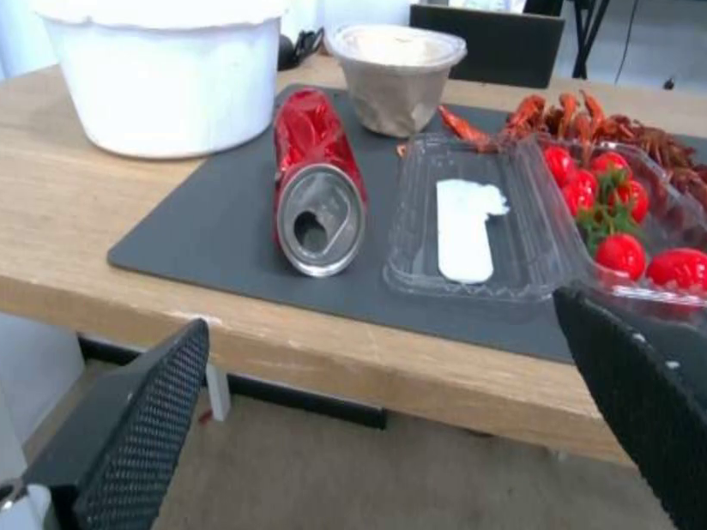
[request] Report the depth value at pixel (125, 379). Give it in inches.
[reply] I'd say 3.5 inches.
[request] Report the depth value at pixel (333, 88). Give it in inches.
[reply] I'd say 23.2 inches.
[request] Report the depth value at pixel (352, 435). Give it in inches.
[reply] I'd say 44.7 inches.
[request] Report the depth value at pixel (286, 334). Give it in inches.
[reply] I'd say 8.9 inches.
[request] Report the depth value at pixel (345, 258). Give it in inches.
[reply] I'd say 10.3 inches.
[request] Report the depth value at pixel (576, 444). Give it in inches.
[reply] I'd say 8.0 inches.
